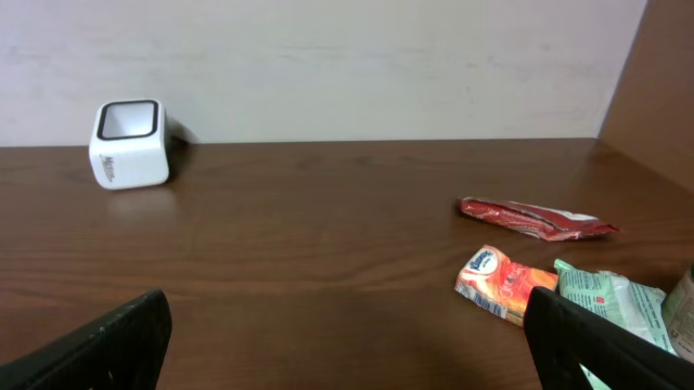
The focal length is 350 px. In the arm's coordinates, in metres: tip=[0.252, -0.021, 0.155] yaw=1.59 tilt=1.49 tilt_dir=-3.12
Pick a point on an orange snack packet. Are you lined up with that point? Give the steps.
Orange snack packet: at (495, 283)
Going straight down, the gripper lands: below the picture
Gap right in the picture ≈ 0.129 m
Gap up in the picture ≈ 0.164 m
Picture right, in the arm's axes = (cos(yaw), sin(yaw)) = (cos(1.59), sin(1.59)) = (-0.019, 1.000)
Picture up, in the arm's axes = (-sin(yaw), cos(yaw)) = (-1.000, -0.019)
Move = gap right × picture right + gap up × picture up = 0.129 × (-0.019, 1.000) + 0.164 × (-1.000, -0.019) = (-0.166, 0.126) m
Target = tip + move = (0.252, -0.021) + (-0.166, 0.126) = (0.086, 0.105) m
Distance to move = √((-0.166)² + 0.126²) = 0.208 m
Lined up (within 0.02 m)? 0.208 ≥ 0.02, so no
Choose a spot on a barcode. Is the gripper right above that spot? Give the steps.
Barcode: at (483, 302)
Going straight down, the gripper lands: below the picture
Gap right in the picture ≈ 0.119 m
Gap up in the picture ≈ 0.157 m
Picture right, in the arm's axes = (cos(yaw), sin(yaw)) = (cos(1.59), sin(1.59)) = (-0.019, 1.000)
Picture up, in the arm's axes = (-sin(yaw), cos(yaw)) = (-1.000, -0.019)
Move = gap right × picture right + gap up × picture up = 0.119 × (-0.019, 1.000) + 0.157 × (-1.000, -0.019) = (-0.159, 0.116) m
Target = tip + move = (0.252, -0.021) + (-0.159, 0.116) = (0.093, 0.095) m
Distance to move = √((-0.159)² + 0.116²) = 0.197 m
Lined up (within 0.02 m)? 0.197 ≥ 0.02, so no
